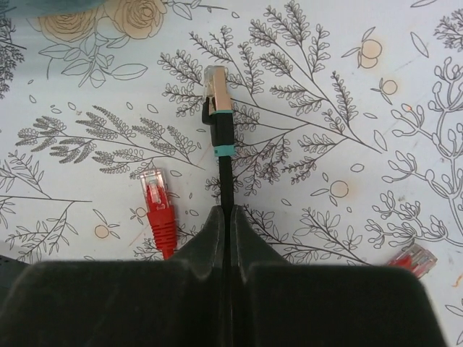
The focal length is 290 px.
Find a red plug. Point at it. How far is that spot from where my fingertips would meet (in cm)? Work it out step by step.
Where the fingertips would meet: pixel (229, 213), depth ≈ 14.9 cm
Red plug: pixel (161, 212), depth ≈ 14.8 cm
Forward = object depth - fingertip depth = 14.8 - 14.9 = -0.1 cm
Right of the fingertips ≈ -3.5 cm
Down from the fingertips ≈ 0.0 cm
Total distance = √(forward² + right² + down²) = √((-0.1)² + (-3.5)² + 0.0²) = 3.5 cm
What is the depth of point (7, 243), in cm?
17.4
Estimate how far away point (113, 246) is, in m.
0.165
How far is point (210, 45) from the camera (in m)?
0.145
